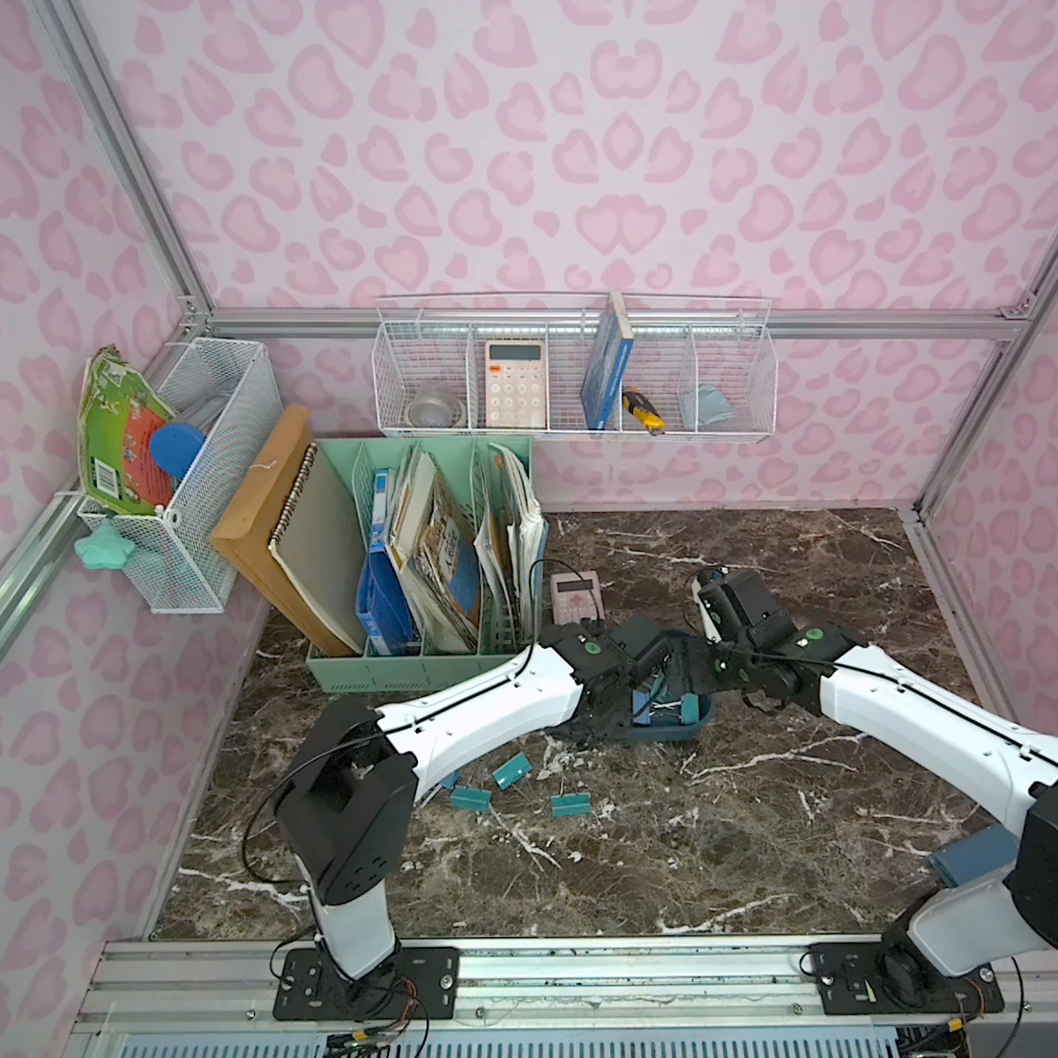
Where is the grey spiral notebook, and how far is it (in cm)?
(322, 553), 86.6 cm
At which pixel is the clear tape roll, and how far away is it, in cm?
(425, 409), 97.8 cm
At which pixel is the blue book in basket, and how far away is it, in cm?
(613, 344), 86.9 cm
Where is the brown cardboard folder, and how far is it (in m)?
(244, 536), 0.750 m
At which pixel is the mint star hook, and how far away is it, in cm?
(105, 547), 64.0 cm
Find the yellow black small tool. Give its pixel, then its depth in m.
(649, 418), 0.941 m
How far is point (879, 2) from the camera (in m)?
0.718
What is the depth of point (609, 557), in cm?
115.9
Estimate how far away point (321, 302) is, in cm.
96.6
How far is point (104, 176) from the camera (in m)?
0.781
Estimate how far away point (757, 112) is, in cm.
79.9
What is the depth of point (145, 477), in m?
0.755
